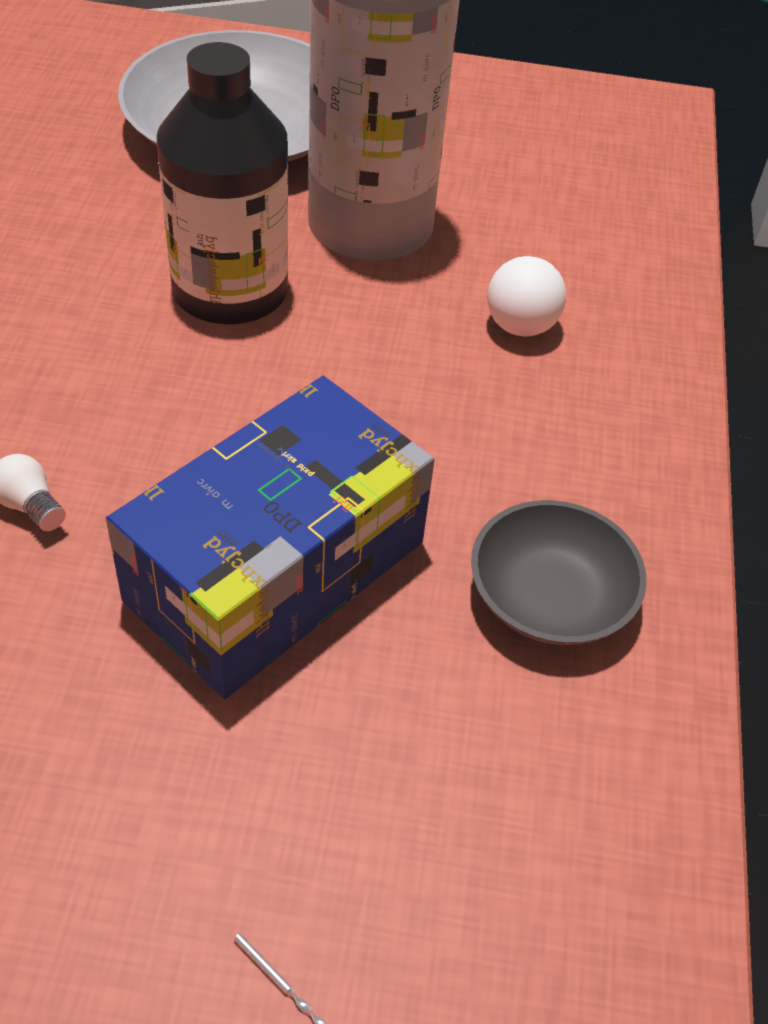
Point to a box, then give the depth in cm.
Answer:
(270, 532), 47.4 cm

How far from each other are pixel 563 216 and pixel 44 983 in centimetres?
51.9

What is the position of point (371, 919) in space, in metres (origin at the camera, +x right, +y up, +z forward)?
(-0.005, -0.153, 0.438)

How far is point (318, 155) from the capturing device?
0.649 m

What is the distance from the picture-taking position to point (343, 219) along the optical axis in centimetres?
66.6

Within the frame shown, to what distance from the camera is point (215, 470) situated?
0.493 meters

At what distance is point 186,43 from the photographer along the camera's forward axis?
2.543ft

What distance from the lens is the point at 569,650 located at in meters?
0.520

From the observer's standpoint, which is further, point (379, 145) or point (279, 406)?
point (379, 145)

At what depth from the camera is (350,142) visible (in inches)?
24.64

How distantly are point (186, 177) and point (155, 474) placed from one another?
146mm

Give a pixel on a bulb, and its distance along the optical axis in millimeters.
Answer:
(29, 491), 532 millimeters

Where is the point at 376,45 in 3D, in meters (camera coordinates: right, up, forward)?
(-0.004, 0.231, 0.580)

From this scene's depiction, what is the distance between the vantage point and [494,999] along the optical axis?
1.387 feet

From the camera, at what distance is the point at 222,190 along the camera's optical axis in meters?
0.574

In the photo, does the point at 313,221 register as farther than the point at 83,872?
Yes

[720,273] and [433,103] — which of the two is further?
[720,273]

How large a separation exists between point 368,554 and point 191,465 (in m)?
0.086

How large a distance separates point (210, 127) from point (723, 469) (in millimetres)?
305
